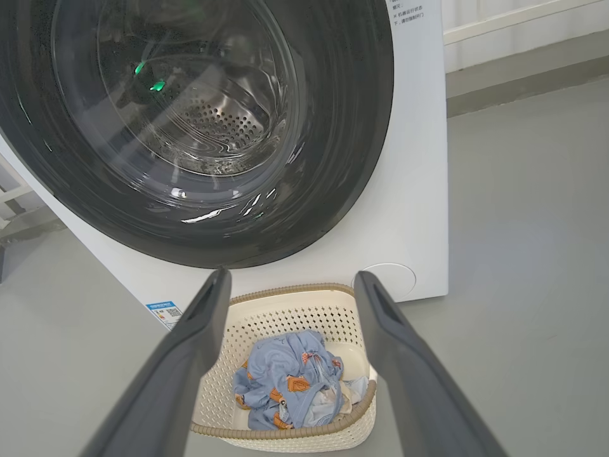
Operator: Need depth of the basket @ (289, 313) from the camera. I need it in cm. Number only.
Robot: 53.8
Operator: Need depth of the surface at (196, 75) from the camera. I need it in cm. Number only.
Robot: 38.6
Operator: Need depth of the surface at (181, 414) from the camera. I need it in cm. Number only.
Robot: 6.2
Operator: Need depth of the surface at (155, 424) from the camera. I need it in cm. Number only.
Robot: 5.4
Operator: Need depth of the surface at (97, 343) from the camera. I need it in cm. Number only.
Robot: 72.8
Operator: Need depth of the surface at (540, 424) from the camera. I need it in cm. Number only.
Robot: 39.1
